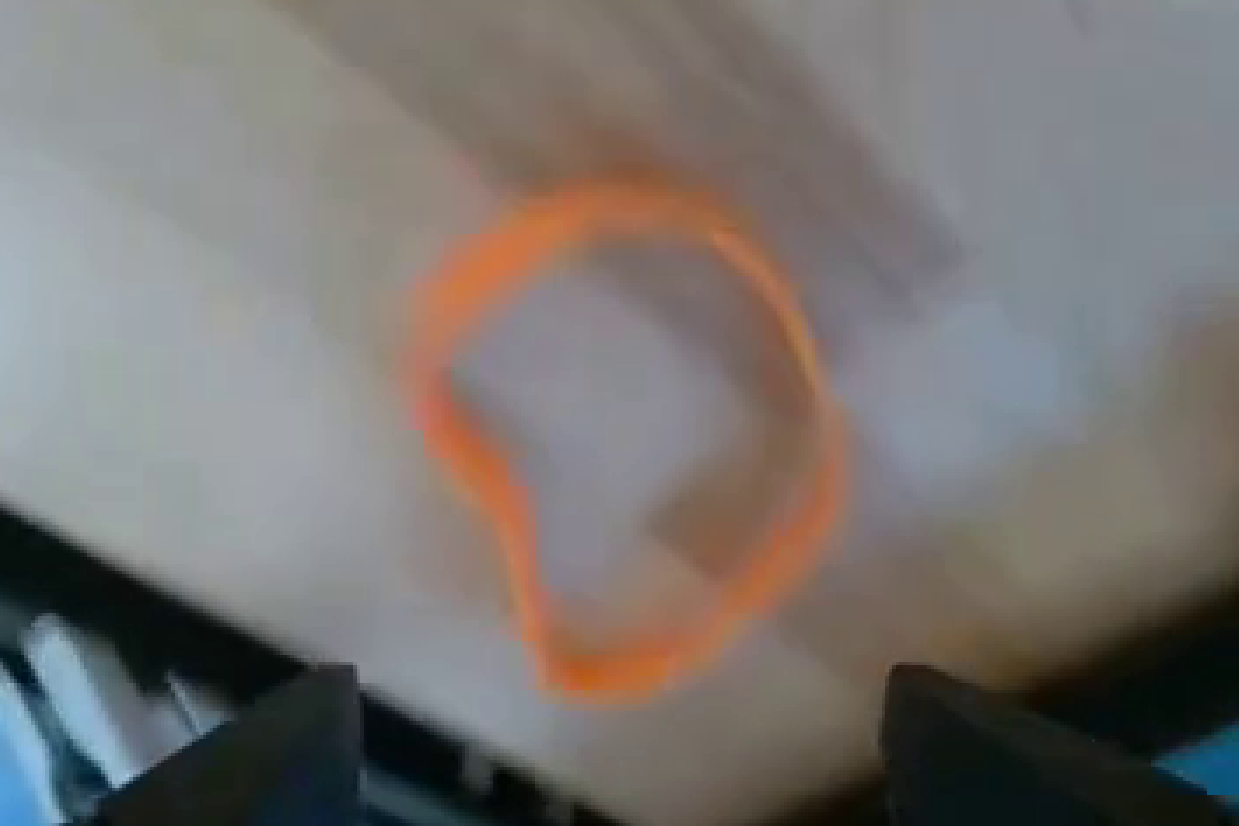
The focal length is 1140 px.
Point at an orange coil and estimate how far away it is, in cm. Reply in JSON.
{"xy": [600, 211], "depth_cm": 10.7}
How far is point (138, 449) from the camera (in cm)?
12.6
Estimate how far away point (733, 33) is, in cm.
9.5
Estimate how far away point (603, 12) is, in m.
0.094
